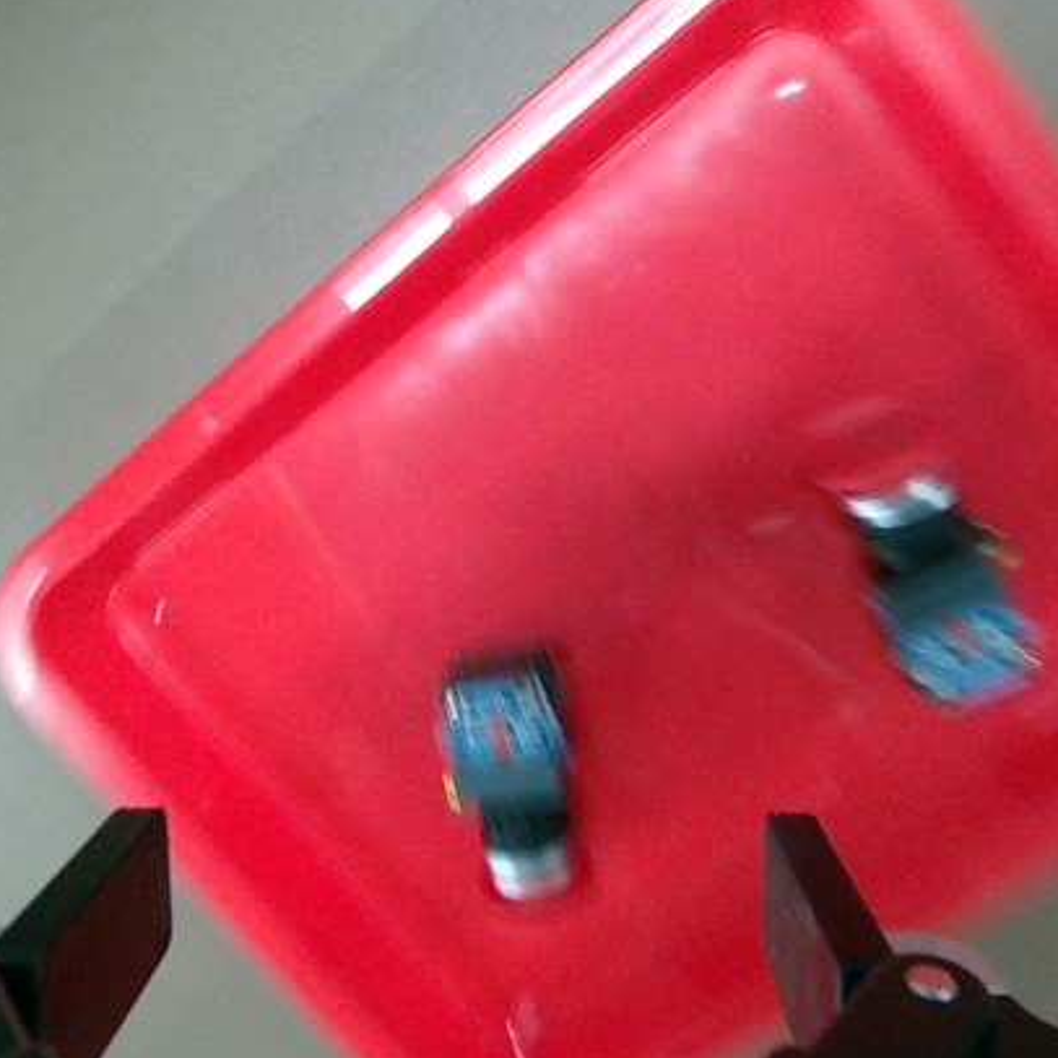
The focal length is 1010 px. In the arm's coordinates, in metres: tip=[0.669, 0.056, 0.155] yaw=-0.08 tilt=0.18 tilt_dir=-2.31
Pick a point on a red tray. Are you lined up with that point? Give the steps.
Red tray: pixel (775, 261)
Going straight down, the gripper lands at: (555, 537)
Gap right in the image ≈ 0.065 m
Gap up in the image ≈ 0.085 m
Image right, in the arm's axes = (cos(yaw), sin(yaw)) = (cos(-0.08), sin(-0.08)) = (0.997, -0.080)
Image up, in the arm's axes = (-sin(yaw), cos(yaw)) = (0.080, 0.997)
Move = gap right × image right + gap up × image up = 0.065 × (0.997, -0.080) + 0.085 × (0.080, 0.997) = (0.072, 0.080) m
New position = tip + move = (0.669, 0.056) + (0.072, 0.080) = (0.741, 0.136) m
Length of the move = √(0.072² + 0.080²) = 0.108 m
Lined up (within 0.02 m)? 0.108 ≥ 0.02, so no
